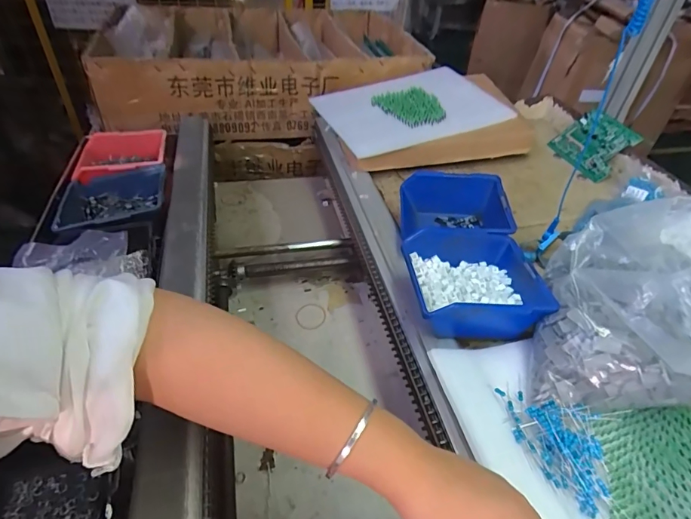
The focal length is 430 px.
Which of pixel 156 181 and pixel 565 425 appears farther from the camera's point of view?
pixel 156 181

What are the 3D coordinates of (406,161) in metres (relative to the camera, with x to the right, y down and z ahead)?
(0.098, -0.158, 0.685)

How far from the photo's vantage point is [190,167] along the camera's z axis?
676mm

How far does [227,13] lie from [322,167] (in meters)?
0.58

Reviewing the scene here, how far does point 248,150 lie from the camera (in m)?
0.92

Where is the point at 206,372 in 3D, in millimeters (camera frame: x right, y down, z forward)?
(-91, 73, 277)

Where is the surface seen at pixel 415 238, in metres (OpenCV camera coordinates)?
(0.078, -0.023, 0.476)

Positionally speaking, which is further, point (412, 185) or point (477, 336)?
point (412, 185)

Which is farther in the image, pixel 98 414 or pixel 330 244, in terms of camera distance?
pixel 330 244

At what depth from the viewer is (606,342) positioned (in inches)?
14.31

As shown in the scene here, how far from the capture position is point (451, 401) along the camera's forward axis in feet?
1.19

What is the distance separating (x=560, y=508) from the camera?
317mm

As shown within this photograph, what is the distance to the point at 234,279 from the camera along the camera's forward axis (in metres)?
0.61

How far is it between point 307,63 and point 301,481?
2.485ft

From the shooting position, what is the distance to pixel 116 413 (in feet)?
0.82

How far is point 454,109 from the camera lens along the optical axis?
0.72 meters

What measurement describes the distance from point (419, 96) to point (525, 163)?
218 millimetres

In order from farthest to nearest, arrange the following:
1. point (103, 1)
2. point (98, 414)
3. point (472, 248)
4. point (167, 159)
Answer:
point (103, 1), point (167, 159), point (472, 248), point (98, 414)

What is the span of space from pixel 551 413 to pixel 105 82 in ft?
3.03

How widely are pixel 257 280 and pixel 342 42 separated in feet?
2.74

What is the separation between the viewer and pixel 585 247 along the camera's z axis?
443mm

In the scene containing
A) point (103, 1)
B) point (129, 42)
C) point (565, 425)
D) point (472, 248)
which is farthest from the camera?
point (103, 1)

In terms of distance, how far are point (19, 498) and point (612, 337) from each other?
51.7 cm
